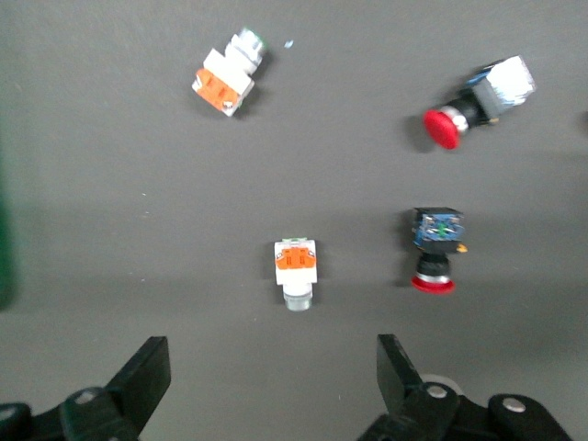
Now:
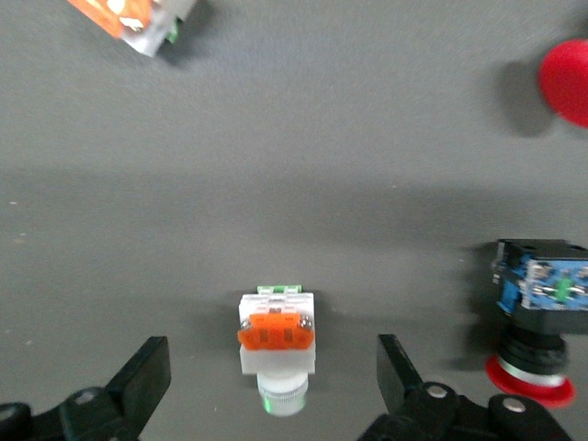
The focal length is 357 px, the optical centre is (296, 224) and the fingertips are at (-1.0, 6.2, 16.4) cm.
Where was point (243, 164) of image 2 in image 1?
[275, 169]
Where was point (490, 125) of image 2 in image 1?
[404, 147]
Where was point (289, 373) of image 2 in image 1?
[302, 283]
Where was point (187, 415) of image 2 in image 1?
[238, 323]
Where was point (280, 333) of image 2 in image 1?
[298, 259]
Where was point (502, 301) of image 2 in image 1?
[415, 240]
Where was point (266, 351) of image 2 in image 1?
[290, 269]
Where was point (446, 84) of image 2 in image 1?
[380, 127]
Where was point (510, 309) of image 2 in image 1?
[418, 243]
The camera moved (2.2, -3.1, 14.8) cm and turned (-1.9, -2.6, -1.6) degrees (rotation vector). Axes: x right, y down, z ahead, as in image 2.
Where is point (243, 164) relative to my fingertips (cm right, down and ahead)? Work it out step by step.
Match in image 1: (275, 169)
Lens distortion: small
Corrected for the turn = (275, 169) rotated by (1.9, 2.6, 1.6) degrees = (293, 157)
Parallax in x = 293 - 243 = 50 px
Pixels from centre = 293 - 296 = -3 px
Depth = (focal length * move right - pixels from centre * move ahead) / parallax = (357 * 2.2 - (-3) * 14.8) / 50 = (785.4 - (-44.4)) / 50 = 829.8 / 50 = 16.6 cm
Right of the camera = (x - centre x) * depth / focal length = (243 - 296) * 16.6 / 357 = -2.5 cm
Down from the camera = (y - centre y) * depth / focal length = (164 - 224) * 16.6 / 357 = -2.8 cm
Offset = (right, down, depth) - fingertips = (-2.5, -2.8, 16.6) - (-1.0, 6.2, 16.4) = (-1.5, -9.0, 0.2) cm
Would closing now pinch that exact spot? no
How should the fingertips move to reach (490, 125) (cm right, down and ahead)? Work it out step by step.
Match in image 1: (404, 147)
Lens distortion: small
Corrected for the turn = (404, 147) rotated by (1.9, 2.6, 1.6) degrees = (425, 137)
Parallax in x = 425 - 490 = -65 px
Pixels from centre = 425 - 296 = 129 px
Depth = (focal length * move right - pixels from centre * move ahead) / parallax = (357 * 2.2 - 129 * 14.8) / (-65) = (785.4 - 1909.2) / (-65) = -1123.8 / (-65) = 17.3 cm
Right of the camera = (x - centre x) * depth / focal length = (490 - 296) * 17.3 / 357 = 9.4 cm
Down from the camera = (y - centre y) * depth / focal length = (125 - 224) * 17.3 / 357 = -4.8 cm
Offset = (right, down, depth) - fingertips = (9.4, -4.8, 17.3) - (-1.0, 6.2, 16.4) = (10.4, -11.0, 0.9) cm
Would closing now pinch that exact spot? no
